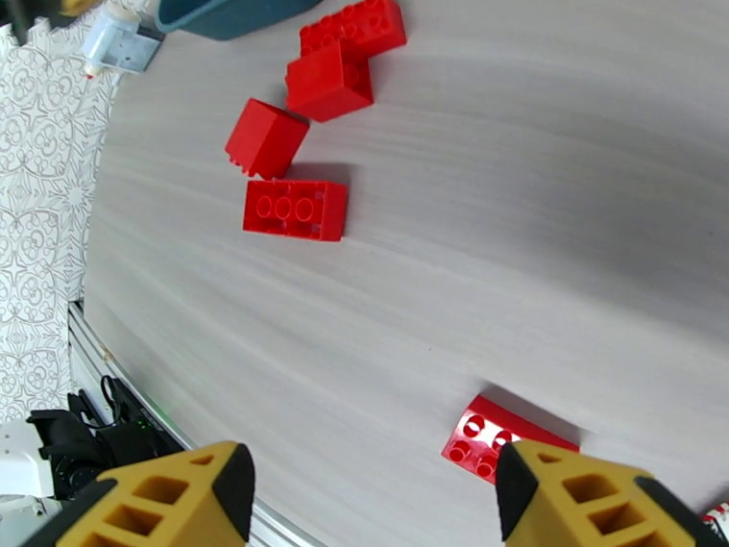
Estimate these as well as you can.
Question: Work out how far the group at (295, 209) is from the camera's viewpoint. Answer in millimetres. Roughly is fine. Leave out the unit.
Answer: 220

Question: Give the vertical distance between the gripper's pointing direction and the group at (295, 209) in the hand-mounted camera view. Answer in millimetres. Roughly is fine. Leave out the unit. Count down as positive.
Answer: -11

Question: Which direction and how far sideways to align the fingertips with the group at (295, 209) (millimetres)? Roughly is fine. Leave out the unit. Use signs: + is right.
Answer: -50

